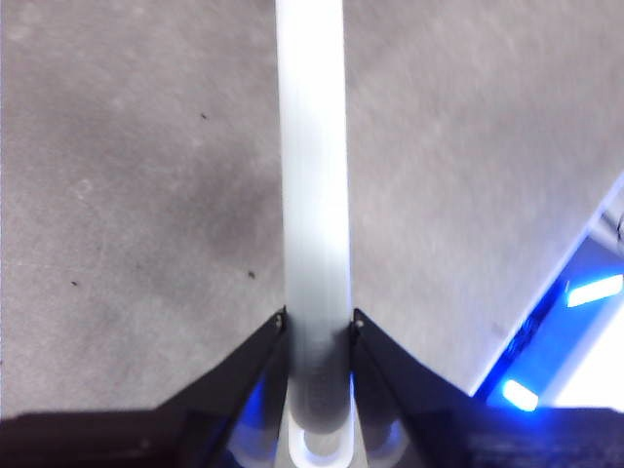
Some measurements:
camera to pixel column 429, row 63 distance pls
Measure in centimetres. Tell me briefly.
It's roughly 30.3 cm from the lens.

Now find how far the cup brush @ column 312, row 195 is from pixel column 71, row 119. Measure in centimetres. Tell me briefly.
28.8 cm or so.

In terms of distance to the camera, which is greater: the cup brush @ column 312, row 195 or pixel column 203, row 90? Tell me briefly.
Pixel column 203, row 90 is the farther one.

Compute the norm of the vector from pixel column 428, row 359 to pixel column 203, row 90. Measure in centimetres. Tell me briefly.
Approximately 23.8 cm.

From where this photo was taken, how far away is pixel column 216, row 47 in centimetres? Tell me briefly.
It's roughly 32.2 cm from the lens.

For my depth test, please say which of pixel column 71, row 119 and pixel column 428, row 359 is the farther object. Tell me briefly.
Looks like pixel column 71, row 119.

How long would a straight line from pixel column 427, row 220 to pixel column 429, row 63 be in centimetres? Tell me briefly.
approx 10.9 cm

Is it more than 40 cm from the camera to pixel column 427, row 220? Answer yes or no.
no

